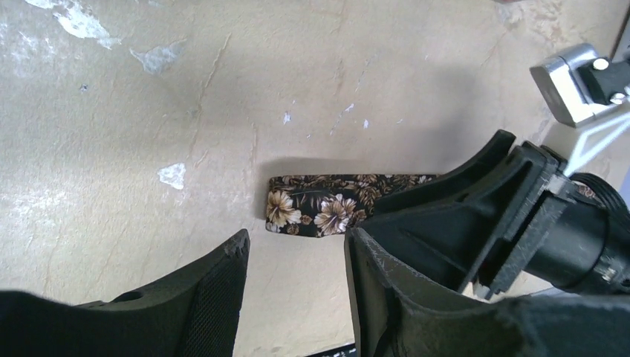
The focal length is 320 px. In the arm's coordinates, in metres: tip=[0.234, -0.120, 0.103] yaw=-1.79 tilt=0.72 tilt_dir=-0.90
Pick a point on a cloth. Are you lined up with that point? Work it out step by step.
Cloth: at (318, 204)
Going straight down, the gripper lands at: (244, 183)
Gap right in the image: about 0.040 m
Gap up in the image: about -0.011 m
Image right, in the arm's axes = (cos(yaw), sin(yaw)) = (cos(-1.79), sin(-1.79)) = (-0.217, -0.976)
Image up, in the arm's axes = (-sin(yaw), cos(yaw)) = (0.976, -0.217)
Move = gap right * image right + gap up * image up = 0.040 * (-0.217, -0.976) + (-0.011) * (0.976, -0.217) = (-0.019, -0.037) m
Goal = tip + move = (0.234, -0.120) + (-0.019, -0.037) = (0.215, -0.157) m
Distance to move = sqrt((-0.019)^2 + (-0.037)^2) = 0.042 m
Lined up (within 0.02 m)? 0.042 >= 0.02, so no
